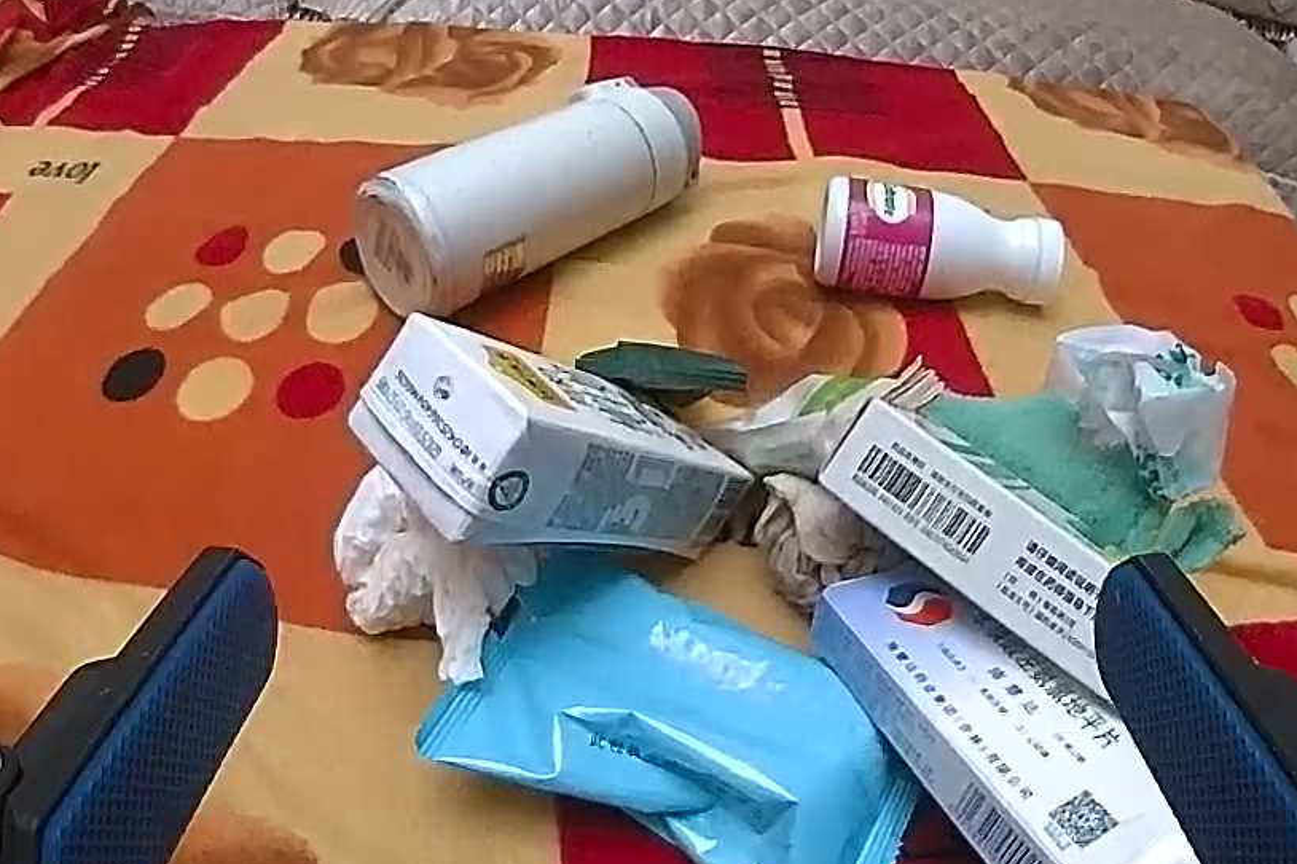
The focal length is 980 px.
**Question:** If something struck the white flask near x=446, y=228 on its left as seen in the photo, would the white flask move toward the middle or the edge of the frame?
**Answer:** The middle.

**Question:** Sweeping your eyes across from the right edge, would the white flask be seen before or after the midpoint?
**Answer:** After.

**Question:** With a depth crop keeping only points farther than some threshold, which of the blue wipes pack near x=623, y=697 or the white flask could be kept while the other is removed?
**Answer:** The white flask.

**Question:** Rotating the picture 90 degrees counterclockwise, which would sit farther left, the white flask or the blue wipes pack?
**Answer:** The white flask.

